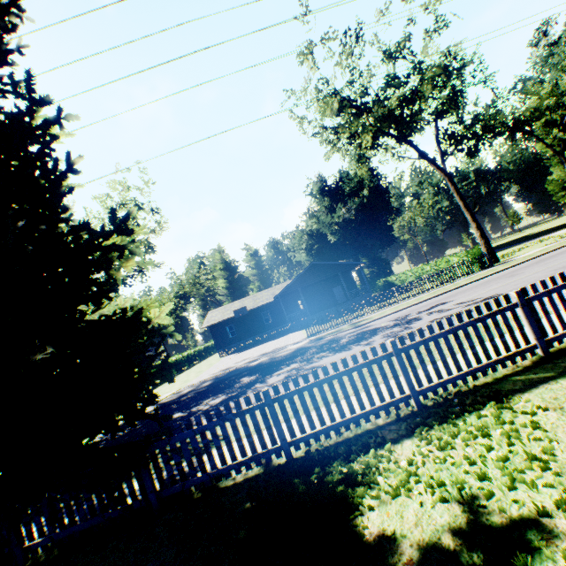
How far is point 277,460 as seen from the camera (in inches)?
202

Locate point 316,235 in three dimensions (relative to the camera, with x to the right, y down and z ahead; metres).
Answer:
(6.05, -8.63, 51.62)

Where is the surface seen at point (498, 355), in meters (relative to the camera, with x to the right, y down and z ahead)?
(3.97, 1.35, 5.22)

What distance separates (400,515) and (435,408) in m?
2.28

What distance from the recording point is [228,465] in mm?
5070

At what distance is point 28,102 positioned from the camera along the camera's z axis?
4.73 metres

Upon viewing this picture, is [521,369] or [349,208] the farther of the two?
[349,208]

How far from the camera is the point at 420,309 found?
1509 centimetres

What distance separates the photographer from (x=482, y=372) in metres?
5.19

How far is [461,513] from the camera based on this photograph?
2.80 meters

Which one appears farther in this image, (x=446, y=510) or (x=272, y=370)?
(x=272, y=370)

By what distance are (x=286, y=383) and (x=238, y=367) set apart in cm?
1596

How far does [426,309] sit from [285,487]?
506 inches

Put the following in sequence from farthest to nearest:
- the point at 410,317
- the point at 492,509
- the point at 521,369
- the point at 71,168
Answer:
the point at 410,317 > the point at 71,168 > the point at 521,369 > the point at 492,509

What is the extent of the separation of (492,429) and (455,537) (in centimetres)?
178

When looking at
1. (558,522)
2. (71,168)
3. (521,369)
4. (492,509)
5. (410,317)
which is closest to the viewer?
(558,522)

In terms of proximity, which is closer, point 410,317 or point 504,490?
point 504,490

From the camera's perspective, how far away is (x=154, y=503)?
498 cm

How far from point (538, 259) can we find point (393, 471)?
19.3 meters

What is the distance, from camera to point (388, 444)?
426cm

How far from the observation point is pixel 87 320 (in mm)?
5711

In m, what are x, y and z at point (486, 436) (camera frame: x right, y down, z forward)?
(2.62, 1.97, 3.64)

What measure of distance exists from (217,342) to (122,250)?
3396 cm
